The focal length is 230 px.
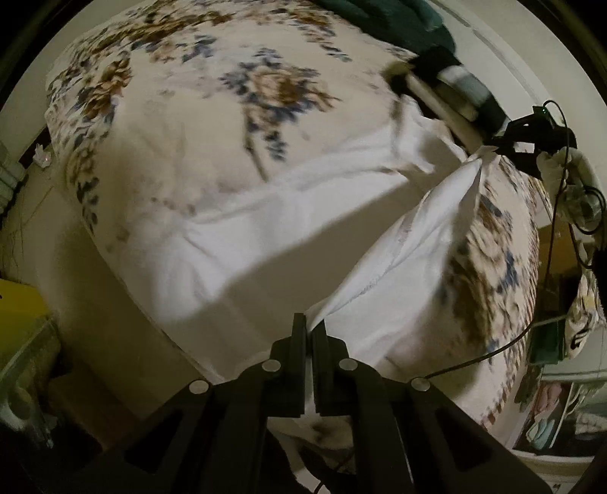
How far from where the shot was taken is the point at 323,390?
0.067m

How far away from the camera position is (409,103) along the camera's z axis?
0.344 meters

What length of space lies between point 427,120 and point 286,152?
319 mm

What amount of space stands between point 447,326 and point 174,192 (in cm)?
41.0

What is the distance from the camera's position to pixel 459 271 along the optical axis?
300 mm

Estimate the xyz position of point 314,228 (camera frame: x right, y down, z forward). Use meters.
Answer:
(0.013, -0.029, 0.259)

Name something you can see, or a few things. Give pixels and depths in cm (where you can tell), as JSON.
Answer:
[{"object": "floral blanket", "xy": [182, 99], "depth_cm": 23.9}, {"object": "black cable", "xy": [552, 235]}]

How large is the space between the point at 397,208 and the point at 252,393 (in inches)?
11.39

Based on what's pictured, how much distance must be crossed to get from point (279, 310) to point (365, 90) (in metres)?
0.393

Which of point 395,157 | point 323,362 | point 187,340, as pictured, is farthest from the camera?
point 395,157

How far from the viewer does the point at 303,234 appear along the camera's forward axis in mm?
254

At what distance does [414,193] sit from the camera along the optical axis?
11.89 inches

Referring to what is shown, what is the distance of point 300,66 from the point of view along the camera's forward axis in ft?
1.025

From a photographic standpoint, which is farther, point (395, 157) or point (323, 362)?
point (395, 157)

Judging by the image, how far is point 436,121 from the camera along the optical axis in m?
0.358

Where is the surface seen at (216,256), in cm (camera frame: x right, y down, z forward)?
(-9.0, 0.2, 22.8)

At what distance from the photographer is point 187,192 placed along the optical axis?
0.231 m

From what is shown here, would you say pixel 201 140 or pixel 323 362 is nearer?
pixel 323 362
